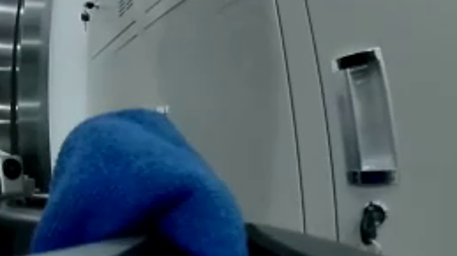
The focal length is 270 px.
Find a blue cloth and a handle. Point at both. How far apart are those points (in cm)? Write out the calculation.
Blue cloth: pixel (129, 175), depth ≈ 7.9 cm
Handle: pixel (367, 115), depth ≈ 19.5 cm
Gap across the image ≈ 14.9 cm
Depth gap = 19.5 - 7.9 = 11.6 cm
Total distance = √(gap across the image² + depth gap²) = √(14.9² + 11.6²) = 18.9 cm
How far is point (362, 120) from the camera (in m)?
0.198
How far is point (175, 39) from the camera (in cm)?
38.8
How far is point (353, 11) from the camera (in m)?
0.206
